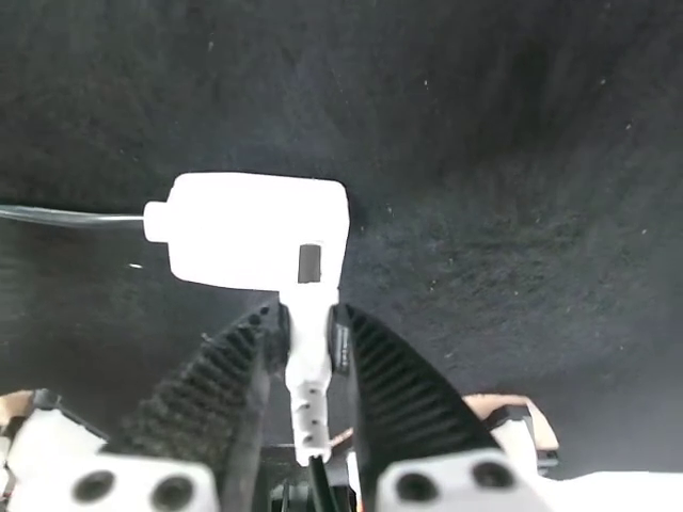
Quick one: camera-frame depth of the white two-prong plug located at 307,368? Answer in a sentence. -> In camera coordinates, the white two-prong plug located at 307,368 has a depth of 127 mm.
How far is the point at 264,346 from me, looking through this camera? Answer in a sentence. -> The point at 264,346 lies at roughly 113 mm from the camera.
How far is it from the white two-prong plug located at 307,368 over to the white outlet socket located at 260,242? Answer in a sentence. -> The white outlet socket located at 260,242 lies at a distance from the white two-prong plug located at 307,368 of about 36 mm.
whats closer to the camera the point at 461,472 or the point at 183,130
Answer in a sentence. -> Checking the point at 461,472 against the point at 183,130, the one with less depth is the point at 461,472.
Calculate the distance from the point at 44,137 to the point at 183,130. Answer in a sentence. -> A string stretched from the point at 44,137 to the point at 183,130 would measure 36 mm.
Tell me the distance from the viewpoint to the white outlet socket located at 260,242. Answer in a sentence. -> From the lens, the white outlet socket located at 260,242 is about 133 mm away.
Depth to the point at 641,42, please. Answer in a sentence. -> The depth of the point at 641,42 is 119 mm.
